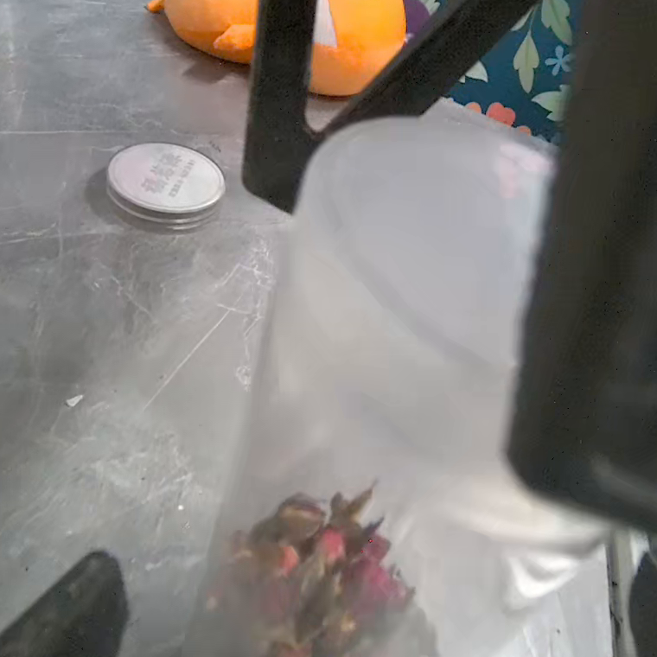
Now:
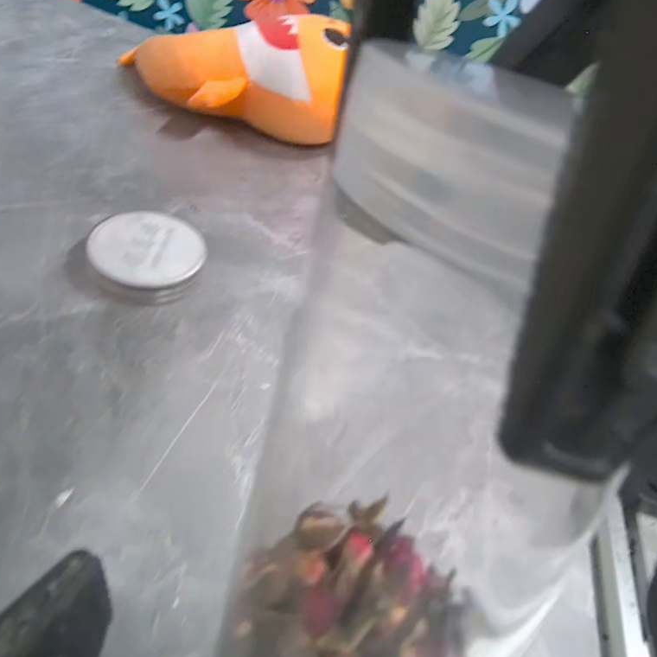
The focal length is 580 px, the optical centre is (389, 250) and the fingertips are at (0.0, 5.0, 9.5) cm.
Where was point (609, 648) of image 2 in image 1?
[618, 595]
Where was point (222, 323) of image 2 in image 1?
[239, 255]
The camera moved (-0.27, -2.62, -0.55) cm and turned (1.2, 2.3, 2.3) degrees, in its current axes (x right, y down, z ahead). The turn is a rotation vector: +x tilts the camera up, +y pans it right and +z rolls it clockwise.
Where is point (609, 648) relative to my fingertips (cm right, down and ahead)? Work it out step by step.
Match in image 1: (618, 595)
Lens distortion: small
With the camera's turn undone = (618, 595) rotated by (-1.2, -2.3, -2.3) degrees = (608, 597)
Shift in y = 597 - 648 = -51 px
Pixels from centre = 597 - 250 = 347 px
Depth = (focal length * move down - pixels from centre * move ahead) / shift = (580 * (-2.62) - 347 * (-0.55)) / (-51) = (-1519.6 - (-190.85)) / (-51) = -1328.75 / (-51) = 26.1 cm
Right of the camera ≈ 10.0 cm
Down from the camera ≈ 16.8 cm
Offset = (right, down, depth) - fingertips = (10.0, 16.8, 26.1) - (0.0, 5.0, 9.5) = (10.0, 11.8, 16.6) cm
Would closing now pinch that exact spot? no
